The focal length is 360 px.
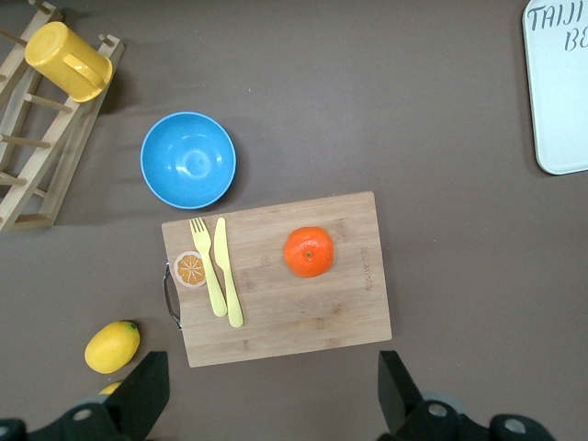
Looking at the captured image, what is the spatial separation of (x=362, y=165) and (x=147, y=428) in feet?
1.565

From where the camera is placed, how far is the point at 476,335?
22.62 inches

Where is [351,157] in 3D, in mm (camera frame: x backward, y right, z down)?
(-548, 84, -103)

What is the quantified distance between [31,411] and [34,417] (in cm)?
1.2

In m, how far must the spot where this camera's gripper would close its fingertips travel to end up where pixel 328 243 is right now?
0.341

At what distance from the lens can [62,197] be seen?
21.46 inches

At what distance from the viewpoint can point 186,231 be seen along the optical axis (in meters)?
0.546

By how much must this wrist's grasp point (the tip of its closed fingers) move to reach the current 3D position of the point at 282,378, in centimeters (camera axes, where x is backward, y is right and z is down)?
(-41.8, -1.3, 19.0)

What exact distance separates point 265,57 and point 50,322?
0.544m

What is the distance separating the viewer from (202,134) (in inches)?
20.61

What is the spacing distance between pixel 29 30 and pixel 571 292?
918 millimetres

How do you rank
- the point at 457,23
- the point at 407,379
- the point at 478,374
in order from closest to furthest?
the point at 407,379 < the point at 457,23 < the point at 478,374

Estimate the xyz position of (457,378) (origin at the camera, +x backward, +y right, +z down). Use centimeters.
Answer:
(-58.1, 26.5, 25.4)

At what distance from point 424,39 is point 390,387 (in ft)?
1.796

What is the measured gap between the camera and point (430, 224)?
55.8cm

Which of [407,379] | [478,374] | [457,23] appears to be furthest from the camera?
[478,374]

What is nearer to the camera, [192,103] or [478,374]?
[192,103]

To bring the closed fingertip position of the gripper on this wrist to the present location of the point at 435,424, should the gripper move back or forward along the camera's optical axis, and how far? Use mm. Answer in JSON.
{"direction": "back", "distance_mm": 67}

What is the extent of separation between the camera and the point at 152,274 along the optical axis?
56.5 centimetres

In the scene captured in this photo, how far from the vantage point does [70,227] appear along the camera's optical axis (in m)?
0.558

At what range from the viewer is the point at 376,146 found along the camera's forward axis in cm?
54.6

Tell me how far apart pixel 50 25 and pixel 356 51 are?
0.402 metres

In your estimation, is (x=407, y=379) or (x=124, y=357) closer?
(x=407, y=379)

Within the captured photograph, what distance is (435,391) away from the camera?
0.583 metres

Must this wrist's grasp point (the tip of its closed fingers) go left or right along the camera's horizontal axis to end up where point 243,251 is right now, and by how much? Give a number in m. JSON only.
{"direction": "left", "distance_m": 0.071}

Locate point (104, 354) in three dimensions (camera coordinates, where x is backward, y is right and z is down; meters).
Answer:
(-0.518, -0.283, 0.190)

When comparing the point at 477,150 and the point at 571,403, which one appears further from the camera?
the point at 571,403
